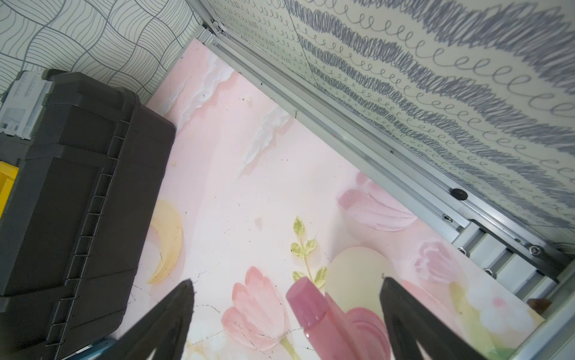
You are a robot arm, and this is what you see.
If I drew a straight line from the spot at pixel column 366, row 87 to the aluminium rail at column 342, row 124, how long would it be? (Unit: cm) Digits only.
7.8
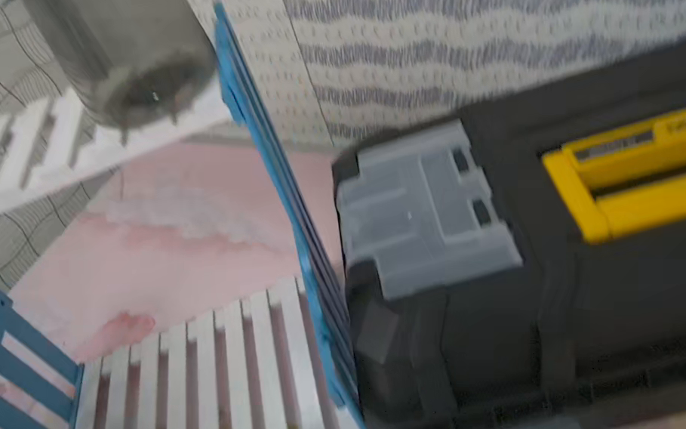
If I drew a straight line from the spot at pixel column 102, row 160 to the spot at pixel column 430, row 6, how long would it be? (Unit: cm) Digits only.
36.6
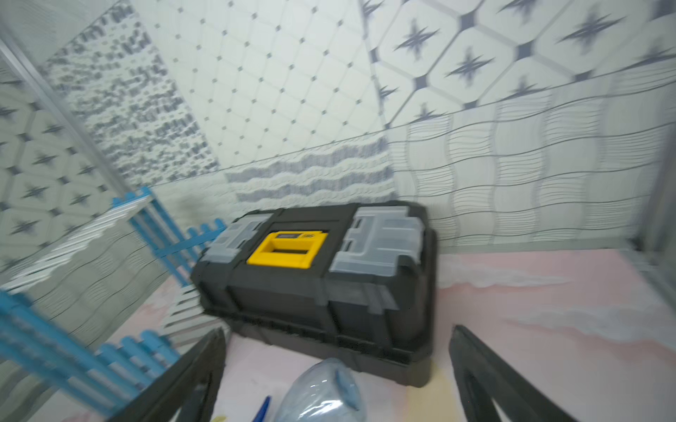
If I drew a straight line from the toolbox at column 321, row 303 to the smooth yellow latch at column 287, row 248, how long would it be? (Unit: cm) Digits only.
13.6
